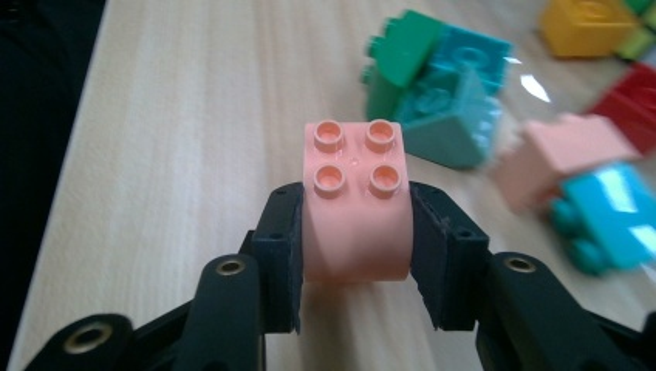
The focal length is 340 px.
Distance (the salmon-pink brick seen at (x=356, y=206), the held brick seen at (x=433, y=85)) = 83 mm.
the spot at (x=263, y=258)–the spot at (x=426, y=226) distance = 41 mm.
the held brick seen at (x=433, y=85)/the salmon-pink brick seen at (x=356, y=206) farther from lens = The held brick.
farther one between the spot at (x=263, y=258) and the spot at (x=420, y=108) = The spot at (x=420, y=108).
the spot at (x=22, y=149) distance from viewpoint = 172 mm.
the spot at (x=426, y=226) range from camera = 84 mm.
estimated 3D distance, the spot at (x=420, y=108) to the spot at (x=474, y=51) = 41 mm.
